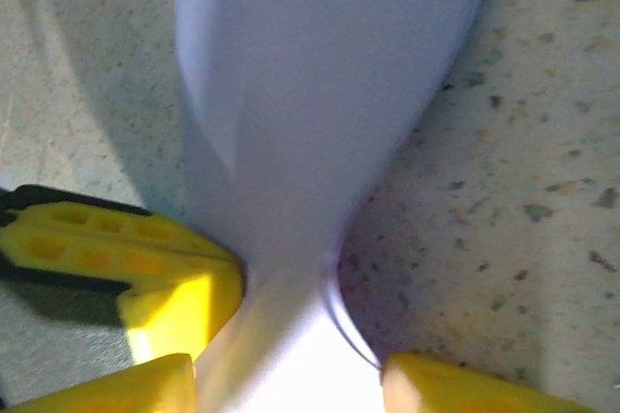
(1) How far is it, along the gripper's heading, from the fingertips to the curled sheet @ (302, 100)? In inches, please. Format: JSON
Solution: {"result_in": 1.5}
